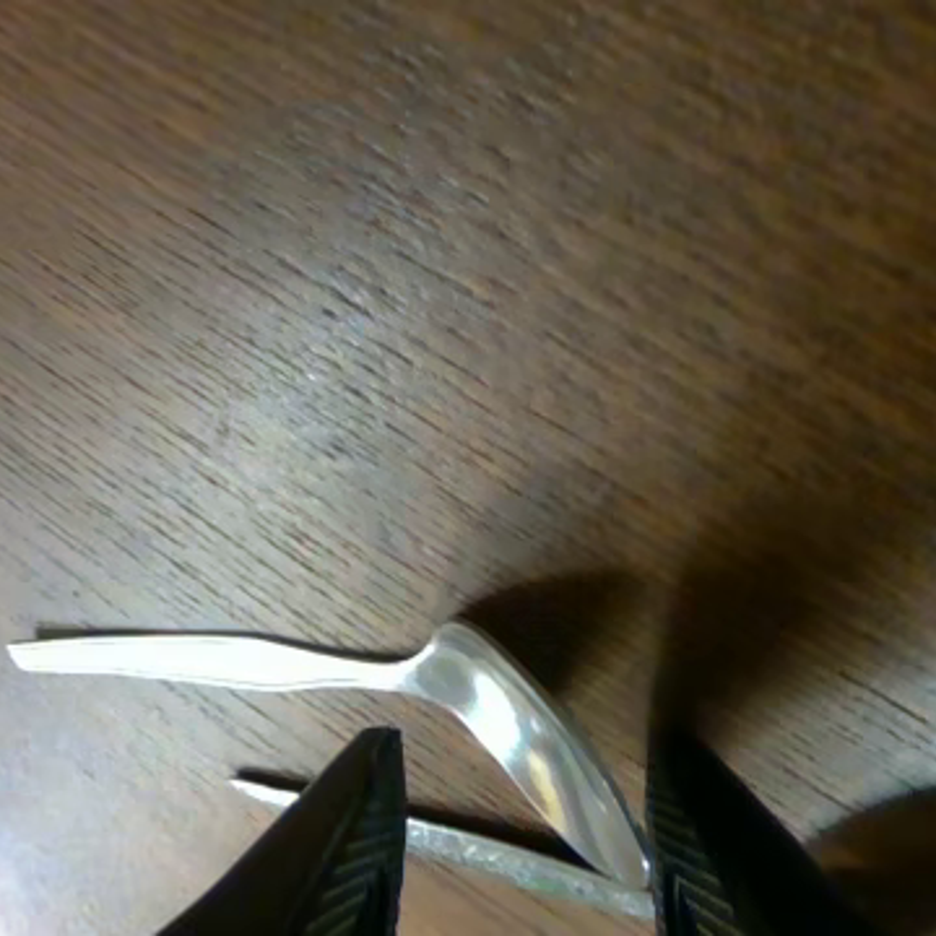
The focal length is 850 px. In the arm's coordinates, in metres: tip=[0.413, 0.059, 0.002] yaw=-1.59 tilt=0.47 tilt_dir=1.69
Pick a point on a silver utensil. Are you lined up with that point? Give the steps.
Silver utensil: pixel (464, 674)
Where the gripper would land: (553, 725)
Offset right in the picture ~ -0.012 m
Offset up in the picture ~ 0.003 m
Picture right, in the arm's axes = (cos(yaw), sin(yaw)) = (cos(-1.59), sin(-1.59)) = (-0.019, -1.000)
Picture up, in the arm's axes = (-sin(yaw), cos(yaw)) = (1.000, -0.019)
Move = offset right * picture right + offset up * picture up = -0.012 * (-0.019, -1.000) + 0.003 * (1.000, -0.019) = (0.003, 0.012) m
Target = tip + move = (0.413, 0.059) + (0.003, 0.012) = (0.416, 0.071) m
Distance to move = sqrt(0.003**2 + 0.012**2) = 0.012 m
Lined up (within 0.02 m)? 0.012 < 0.02, so yes
